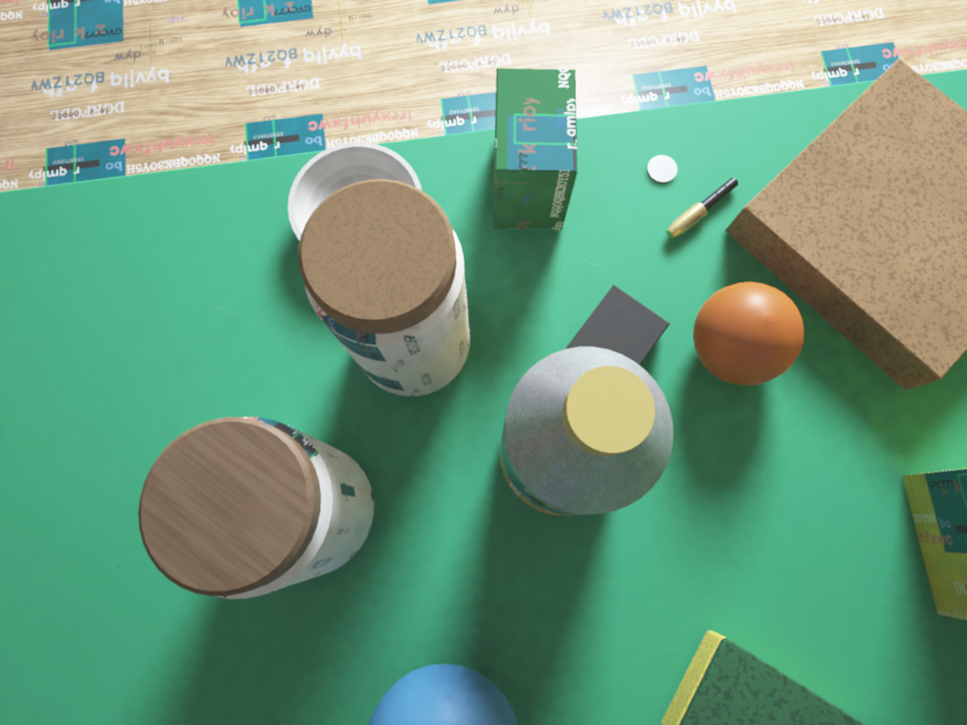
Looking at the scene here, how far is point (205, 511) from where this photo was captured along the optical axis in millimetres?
244

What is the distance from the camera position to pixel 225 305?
39.6 cm

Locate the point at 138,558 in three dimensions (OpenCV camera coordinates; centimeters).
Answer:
(-19.1, 10.9, 36.2)

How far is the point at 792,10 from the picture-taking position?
1.263m

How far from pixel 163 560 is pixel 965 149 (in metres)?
0.470

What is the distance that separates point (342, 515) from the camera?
283 millimetres

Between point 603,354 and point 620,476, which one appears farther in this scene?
point 603,354

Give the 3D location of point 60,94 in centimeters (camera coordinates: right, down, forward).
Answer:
(-79.1, -50.0, 122.2)

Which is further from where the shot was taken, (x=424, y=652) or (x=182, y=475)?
(x=424, y=652)

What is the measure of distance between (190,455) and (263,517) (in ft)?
0.122

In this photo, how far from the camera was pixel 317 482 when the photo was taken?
0.256 metres

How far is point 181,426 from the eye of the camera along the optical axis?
0.379m

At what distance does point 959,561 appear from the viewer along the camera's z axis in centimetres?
33.3

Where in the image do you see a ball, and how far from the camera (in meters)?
(748, 333), 0.336 meters

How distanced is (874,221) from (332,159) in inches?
12.60

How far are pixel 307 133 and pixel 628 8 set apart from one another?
0.662 metres

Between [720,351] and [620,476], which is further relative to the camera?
[720,351]

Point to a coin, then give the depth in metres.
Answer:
(661, 169), 0.415 metres

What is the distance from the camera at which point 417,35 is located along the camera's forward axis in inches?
49.25
